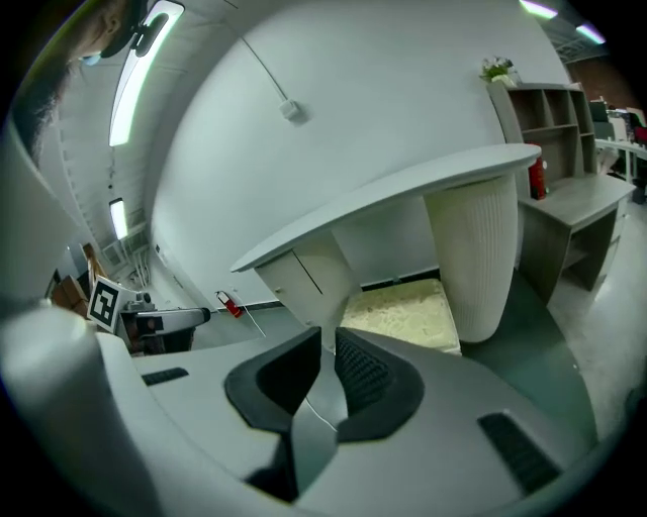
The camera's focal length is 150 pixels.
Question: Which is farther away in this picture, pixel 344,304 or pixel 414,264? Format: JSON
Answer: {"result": "pixel 414,264"}

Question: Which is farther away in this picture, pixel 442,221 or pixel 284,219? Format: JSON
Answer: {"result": "pixel 284,219"}

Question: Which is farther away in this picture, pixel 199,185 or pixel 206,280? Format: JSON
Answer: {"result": "pixel 206,280"}

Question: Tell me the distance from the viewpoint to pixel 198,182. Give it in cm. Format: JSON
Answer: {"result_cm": 105.2}

